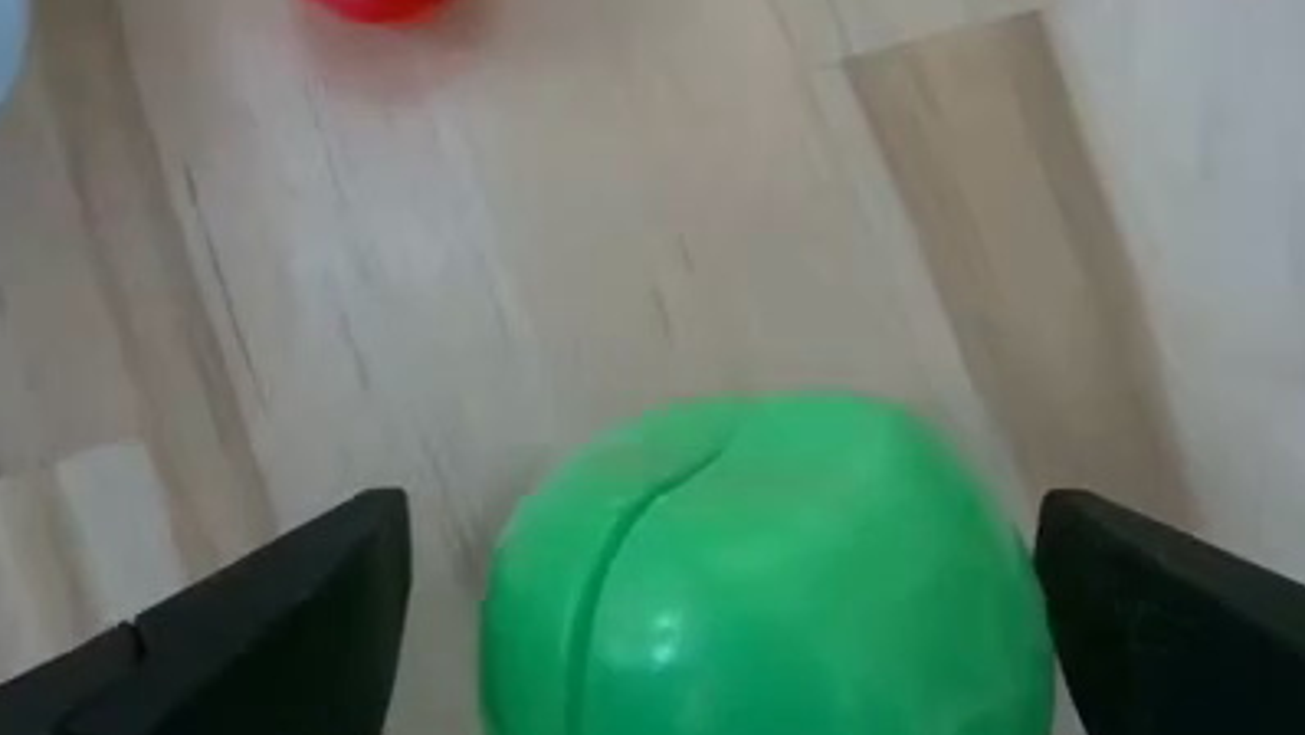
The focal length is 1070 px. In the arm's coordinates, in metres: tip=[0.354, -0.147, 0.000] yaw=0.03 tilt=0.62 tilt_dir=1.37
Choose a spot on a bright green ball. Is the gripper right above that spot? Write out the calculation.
Bright green ball: at (768, 641)
Going straight down, the gripper lands at: (749, 547)
Offset right in the picture ≈ -0.005 m
Offset up in the picture ≈ -0.009 m
Picture right, in the arm's axes = (cos(yaw), sin(yaw)) = (cos(0.03), sin(0.03)) = (1.000, 0.030)
Picture up, in the arm's axes = (-sin(yaw), cos(yaw)) = (-0.030, 1.000)
Move = offset right × picture right + offset up × picture up = -0.005 × (1.000, 0.030) + (-0.009) × (-0.030, 1.000) = (-0.005, -0.009) m
New position = tip + move = (0.354, -0.147) + (-0.005, -0.009) = (0.349, -0.156) m
Distance to move = √((-0.005)² + (-0.009)²) = 0.010 m
Lined up (within 0.02 m)? 0.010 < 0.02, so yes
